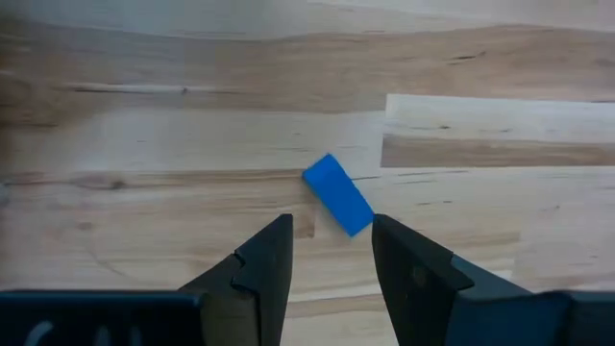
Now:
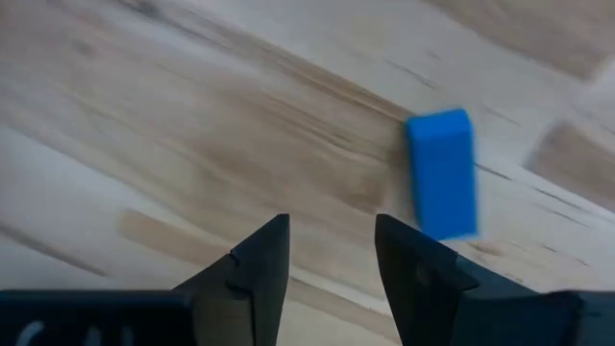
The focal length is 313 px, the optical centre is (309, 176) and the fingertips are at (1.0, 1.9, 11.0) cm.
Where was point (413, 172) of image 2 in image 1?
[322, 200]
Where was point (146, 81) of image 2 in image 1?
[134, 227]
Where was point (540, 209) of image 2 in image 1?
[405, 184]
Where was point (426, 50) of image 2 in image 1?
[287, 133]
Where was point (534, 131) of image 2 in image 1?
[376, 146]
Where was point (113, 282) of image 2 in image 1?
out of view
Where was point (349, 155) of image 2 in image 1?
[280, 209]
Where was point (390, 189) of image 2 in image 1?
[316, 216]
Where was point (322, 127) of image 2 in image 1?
[253, 201]
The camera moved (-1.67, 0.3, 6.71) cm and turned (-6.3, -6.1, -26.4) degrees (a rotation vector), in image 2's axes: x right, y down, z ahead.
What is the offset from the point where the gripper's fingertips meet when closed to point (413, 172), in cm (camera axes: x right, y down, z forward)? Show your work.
Match in image 1: (322, 200)
Lens distortion: small
Corrected for the turn = (322, 200) rotated by (6.3, 6.1, 26.4) degrees = (350, 178)
Shift in x = 350 - 413 = -63 px
Pixels from centre = 350 - 309 = 41 px
Depth = (focal length × move right - pixels from centre × move ahead) / shift = (313 × (-1.67) - 41 × 6.71) / (-63) = (-522.71 - 275.11) / (-63) = -797.82 / (-63) = 12.7 cm
Right of the camera = (x - centre x) × depth / focal length = (413 - 309) × 12.7 / 313 = 4.2 cm
Down from the camera = (y - centre y) × depth / focal length = (172 - 176) × 12.7 / 313 = -0.2 cm
From the fingertips = (right, down, depth) - fingertips = (4.2, -0.2, 12.7) - (1.0, 1.9, 11.0) = (3.2, -2.1, 1.7) cm
Is that point where the fingertips would close? no
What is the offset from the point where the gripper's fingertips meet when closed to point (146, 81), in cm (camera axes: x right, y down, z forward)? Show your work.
Match in image 1: (134, 227)
Lens distortion: small
Corrected for the turn = (134, 227) rotated by (6.3, 6.1, 26.4) degrees = (178, 120)
Shift in y = 120 - 81 = 39 px
Pixels from centre = 120 - 176 = -56 px
Depth = (focal length × move down - pixels from centre × move ahead) / shift = (313 × 0.3 - (-56) × 6.71) / 39 = (93.9 - (-375.76)) / 39 = 469.66 / 39 = 12.0 cm
Right of the camera = (x - centre x) × depth / focal length = (146 - 309) × 12.0 / 313 = -6.2 cm
Down from the camera = (y - centre y) × depth / focal length = (81 - 176) × 12.0 / 313 = -3.6 cm
From the fingertips = (right, down, depth) - fingertips = (-6.2, -3.6, 12.0) - (1.0, 1.9, 11.0) = (-7.2, -5.5, 1.0) cm
Is that point where the fingertips would close? no
